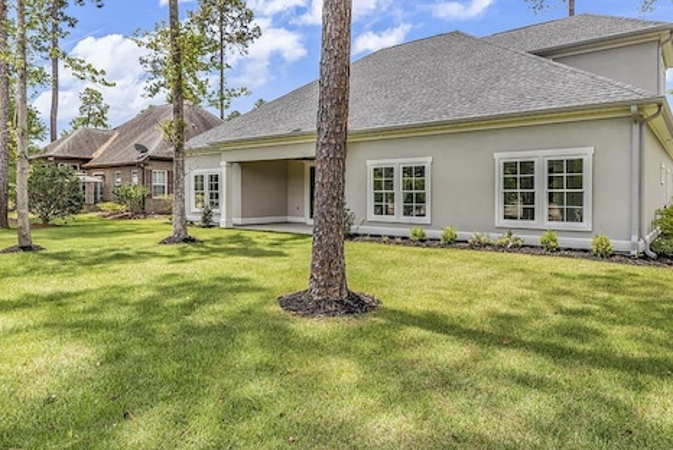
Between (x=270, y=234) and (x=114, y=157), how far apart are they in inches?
637

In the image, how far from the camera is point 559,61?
1345 cm

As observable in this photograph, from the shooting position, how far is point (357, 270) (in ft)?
24.6

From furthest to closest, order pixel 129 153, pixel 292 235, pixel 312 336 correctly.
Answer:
pixel 129 153, pixel 292 235, pixel 312 336

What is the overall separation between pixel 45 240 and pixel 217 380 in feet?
35.8

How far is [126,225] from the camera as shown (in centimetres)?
1670

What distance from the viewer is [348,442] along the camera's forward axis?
251 centimetres

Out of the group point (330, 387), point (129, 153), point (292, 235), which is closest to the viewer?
point (330, 387)

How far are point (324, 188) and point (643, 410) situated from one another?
350 centimetres

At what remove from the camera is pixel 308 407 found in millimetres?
2901

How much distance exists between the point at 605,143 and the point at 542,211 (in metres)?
1.80

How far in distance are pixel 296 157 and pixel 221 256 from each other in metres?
5.17

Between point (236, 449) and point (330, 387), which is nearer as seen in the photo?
point (236, 449)

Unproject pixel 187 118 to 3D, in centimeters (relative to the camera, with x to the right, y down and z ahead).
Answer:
(-767, -548, 2291)

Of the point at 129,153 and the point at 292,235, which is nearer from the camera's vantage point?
the point at 292,235

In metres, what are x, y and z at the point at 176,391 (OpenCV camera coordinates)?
(-1.11, 1.16, 3.14)

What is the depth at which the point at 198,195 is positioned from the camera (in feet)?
57.0

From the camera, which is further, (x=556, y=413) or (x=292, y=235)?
(x=292, y=235)

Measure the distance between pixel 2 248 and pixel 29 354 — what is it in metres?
7.73

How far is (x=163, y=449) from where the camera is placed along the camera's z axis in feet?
8.07

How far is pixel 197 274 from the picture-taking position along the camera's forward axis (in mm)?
7221

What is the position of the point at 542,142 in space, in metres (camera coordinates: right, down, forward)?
(4.43, -1.79, 9.31)

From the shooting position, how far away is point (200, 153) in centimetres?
1709
